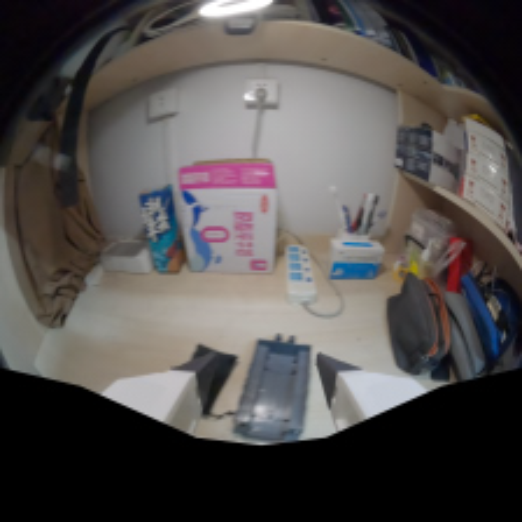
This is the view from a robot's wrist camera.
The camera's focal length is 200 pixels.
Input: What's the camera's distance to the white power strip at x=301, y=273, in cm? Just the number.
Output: 48.7
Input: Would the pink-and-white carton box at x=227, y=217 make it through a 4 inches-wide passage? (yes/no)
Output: no
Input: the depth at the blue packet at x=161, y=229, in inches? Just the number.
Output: 17.9
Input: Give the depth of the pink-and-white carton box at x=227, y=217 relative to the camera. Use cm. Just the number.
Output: 44.9
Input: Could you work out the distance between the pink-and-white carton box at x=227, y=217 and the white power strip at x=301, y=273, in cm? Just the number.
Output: 22.1
